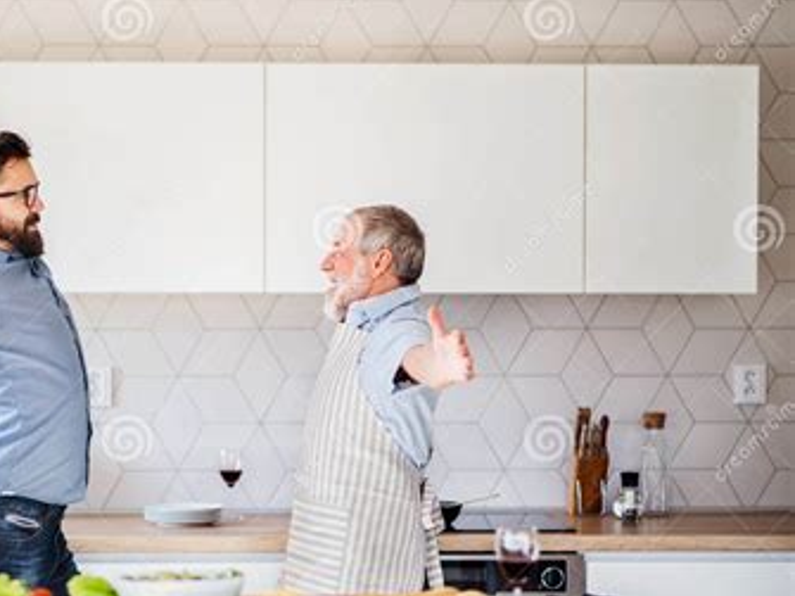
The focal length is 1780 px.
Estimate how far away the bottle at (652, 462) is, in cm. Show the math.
Opposite edges: (654, 410), (653, 515)
Actual span ≈ 30.1 cm
Apparent span = √((654 − 653)² + (515 − 410)²) = 105 px
Distance = focal length × actual span ÷ apparent span = 1780 × 30.1 ÷ 105 = 510.3 cm
